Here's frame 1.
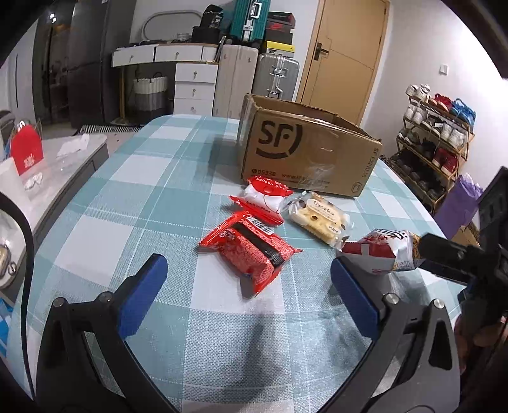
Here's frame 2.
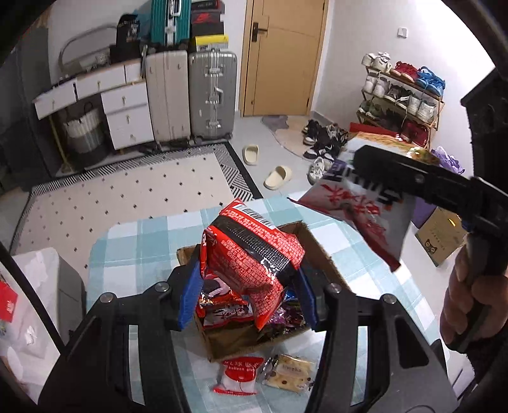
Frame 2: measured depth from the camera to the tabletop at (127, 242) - 41.7 cm.
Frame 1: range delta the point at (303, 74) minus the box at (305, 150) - 182.2 cm.
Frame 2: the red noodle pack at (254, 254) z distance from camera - 9.9 cm.
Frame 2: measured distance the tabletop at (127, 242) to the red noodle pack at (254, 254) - 45.0 cm.
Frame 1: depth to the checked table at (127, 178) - 26.7 cm.
